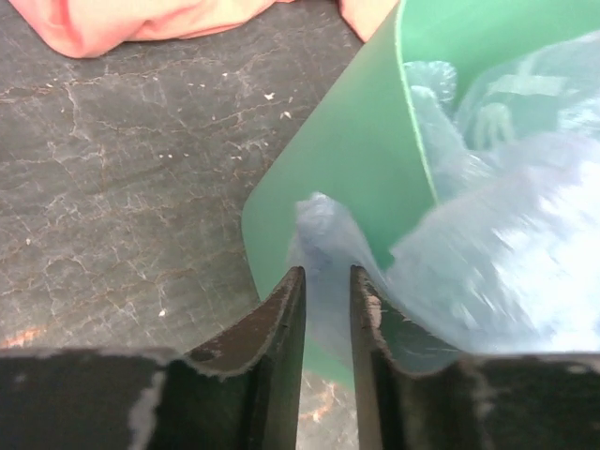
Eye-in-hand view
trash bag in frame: Yes.
